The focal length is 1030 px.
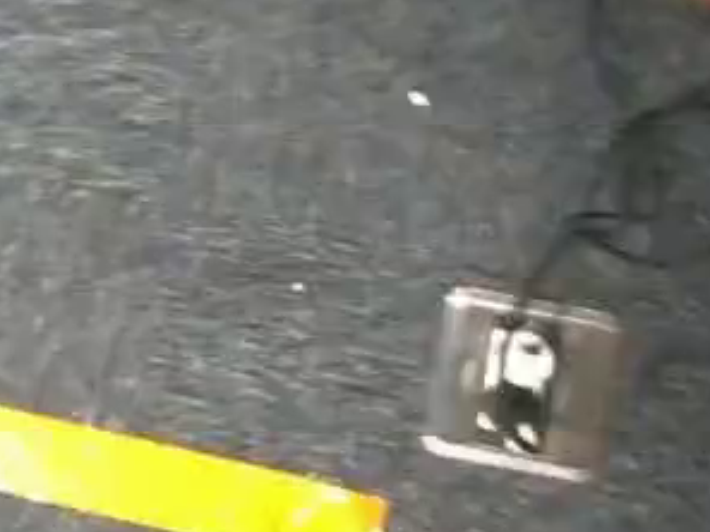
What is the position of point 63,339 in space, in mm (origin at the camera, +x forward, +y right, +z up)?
(706, -202, -50)

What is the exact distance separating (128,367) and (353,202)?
0.19 meters

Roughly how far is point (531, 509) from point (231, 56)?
0.36 metres

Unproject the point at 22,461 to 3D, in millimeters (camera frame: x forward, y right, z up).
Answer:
(715, -233, -136)

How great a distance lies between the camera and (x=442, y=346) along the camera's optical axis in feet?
2.28

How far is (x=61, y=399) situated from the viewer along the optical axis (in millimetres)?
709

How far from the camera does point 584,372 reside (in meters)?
0.69

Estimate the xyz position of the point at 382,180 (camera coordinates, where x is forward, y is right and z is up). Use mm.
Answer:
(688, 17, 58)

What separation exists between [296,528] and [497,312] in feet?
0.66

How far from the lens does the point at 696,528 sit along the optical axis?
69.8cm

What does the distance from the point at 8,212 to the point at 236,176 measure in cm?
16.2

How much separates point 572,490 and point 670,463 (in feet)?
0.22

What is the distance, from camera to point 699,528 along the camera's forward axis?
0.70 metres

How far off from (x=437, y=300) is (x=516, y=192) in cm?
8.9

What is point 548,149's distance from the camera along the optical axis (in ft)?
2.24

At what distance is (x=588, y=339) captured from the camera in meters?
0.69

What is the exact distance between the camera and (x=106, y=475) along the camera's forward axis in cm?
71.3

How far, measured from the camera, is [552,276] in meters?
0.69
